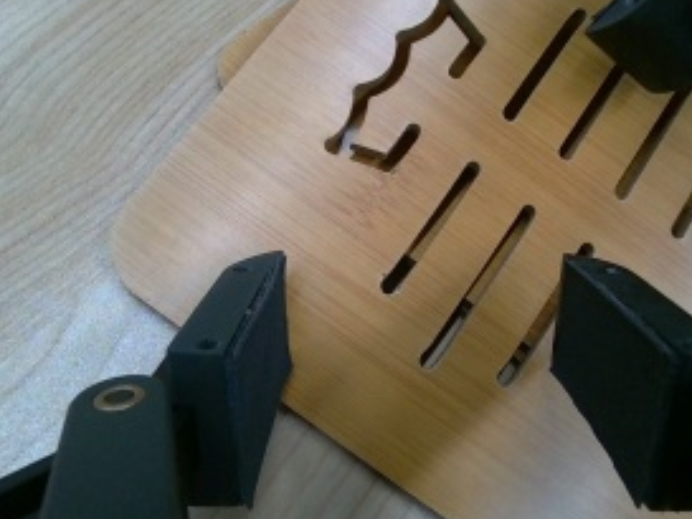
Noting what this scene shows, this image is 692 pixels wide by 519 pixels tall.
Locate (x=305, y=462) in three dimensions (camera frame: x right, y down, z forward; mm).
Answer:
(-8, 40, 107)

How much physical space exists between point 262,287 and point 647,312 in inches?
2.16

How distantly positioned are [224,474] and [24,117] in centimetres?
9.5

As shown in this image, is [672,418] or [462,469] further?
[462,469]

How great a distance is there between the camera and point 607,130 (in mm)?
111

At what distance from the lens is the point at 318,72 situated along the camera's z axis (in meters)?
0.11

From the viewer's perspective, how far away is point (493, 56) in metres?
0.11

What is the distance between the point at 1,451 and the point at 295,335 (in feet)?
0.18

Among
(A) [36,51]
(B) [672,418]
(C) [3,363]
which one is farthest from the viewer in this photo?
(A) [36,51]

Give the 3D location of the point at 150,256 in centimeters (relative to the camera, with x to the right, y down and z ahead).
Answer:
(-3.9, 0.0, 11.2)

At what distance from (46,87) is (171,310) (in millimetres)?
60

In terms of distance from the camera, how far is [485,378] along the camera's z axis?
4.00 inches

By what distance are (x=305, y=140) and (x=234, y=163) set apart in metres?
0.02

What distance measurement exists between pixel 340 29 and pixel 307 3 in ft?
0.06

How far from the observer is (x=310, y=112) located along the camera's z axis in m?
0.10

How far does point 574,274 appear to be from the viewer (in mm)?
85

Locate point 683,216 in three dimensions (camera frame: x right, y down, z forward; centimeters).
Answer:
(7.1, -0.9, 11.1)

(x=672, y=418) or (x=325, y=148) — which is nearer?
(x=672, y=418)

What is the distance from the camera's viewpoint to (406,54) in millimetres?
110

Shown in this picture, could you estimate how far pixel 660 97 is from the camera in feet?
0.39

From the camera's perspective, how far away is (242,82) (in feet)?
0.35

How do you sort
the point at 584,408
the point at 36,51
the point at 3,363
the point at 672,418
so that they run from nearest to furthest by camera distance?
the point at 672,418, the point at 584,408, the point at 3,363, the point at 36,51

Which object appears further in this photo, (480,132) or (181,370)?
(480,132)
